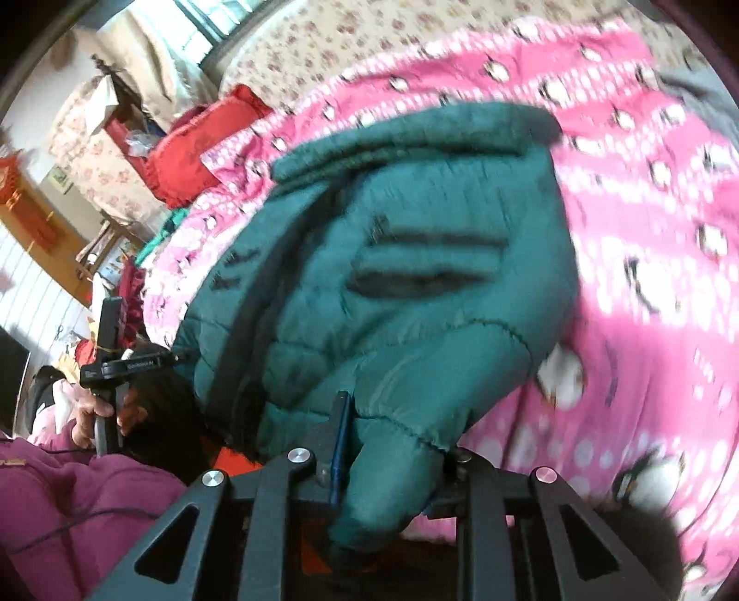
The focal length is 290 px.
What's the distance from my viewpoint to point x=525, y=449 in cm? 13.1 cm
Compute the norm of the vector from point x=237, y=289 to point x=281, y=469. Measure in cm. 26.0 cm
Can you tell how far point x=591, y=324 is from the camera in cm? 13.6 cm
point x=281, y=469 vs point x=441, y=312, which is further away Point x=441, y=312
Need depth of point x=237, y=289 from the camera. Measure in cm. 28.5 cm
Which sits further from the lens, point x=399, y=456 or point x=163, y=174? Point x=163, y=174
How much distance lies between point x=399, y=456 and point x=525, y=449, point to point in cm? 10.0 cm
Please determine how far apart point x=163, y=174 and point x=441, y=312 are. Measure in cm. 94.2 cm
